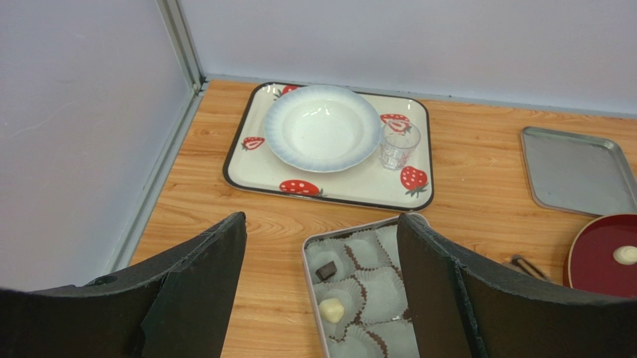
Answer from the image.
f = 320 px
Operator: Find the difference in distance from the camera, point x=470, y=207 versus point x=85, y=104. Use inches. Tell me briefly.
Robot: By about 4.2 inches.
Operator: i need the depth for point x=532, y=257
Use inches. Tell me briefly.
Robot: 19.4 inches or so.
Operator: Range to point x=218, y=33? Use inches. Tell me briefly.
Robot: About 25.3 inches from the camera.
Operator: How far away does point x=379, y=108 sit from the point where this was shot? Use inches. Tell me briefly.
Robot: Looks like 25.7 inches.
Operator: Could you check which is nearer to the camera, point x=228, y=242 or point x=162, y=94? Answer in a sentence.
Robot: Point x=228, y=242 is in front.
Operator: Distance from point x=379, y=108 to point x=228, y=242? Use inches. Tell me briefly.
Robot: About 22.8 inches, straight-line.
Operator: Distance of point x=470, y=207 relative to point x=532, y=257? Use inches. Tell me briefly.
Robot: 4.5 inches
